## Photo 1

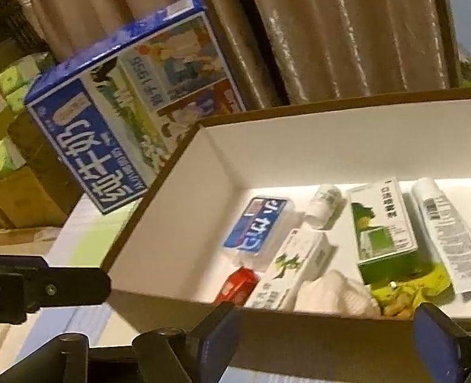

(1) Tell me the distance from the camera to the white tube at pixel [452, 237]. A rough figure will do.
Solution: 15 inches
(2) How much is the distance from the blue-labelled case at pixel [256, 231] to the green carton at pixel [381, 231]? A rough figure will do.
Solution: 5 inches
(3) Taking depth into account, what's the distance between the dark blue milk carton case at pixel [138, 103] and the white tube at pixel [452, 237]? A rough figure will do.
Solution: 17 inches
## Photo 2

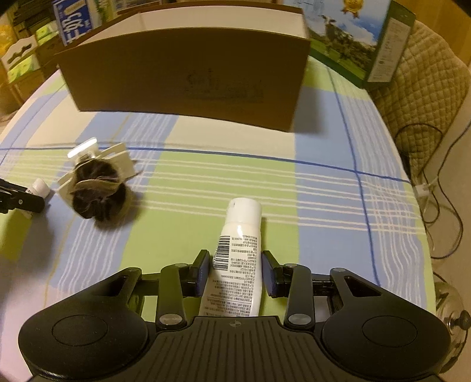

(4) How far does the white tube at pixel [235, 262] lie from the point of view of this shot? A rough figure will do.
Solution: 5 inches
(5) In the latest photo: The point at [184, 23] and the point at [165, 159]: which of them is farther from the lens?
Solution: The point at [184, 23]
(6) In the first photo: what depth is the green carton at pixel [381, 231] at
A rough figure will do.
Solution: 15 inches
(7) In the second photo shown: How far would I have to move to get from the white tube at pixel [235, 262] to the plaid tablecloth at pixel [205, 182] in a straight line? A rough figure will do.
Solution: 4 inches
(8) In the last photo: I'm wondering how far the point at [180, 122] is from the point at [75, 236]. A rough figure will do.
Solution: 7 inches
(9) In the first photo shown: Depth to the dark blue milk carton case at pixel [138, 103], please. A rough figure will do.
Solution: 23 inches
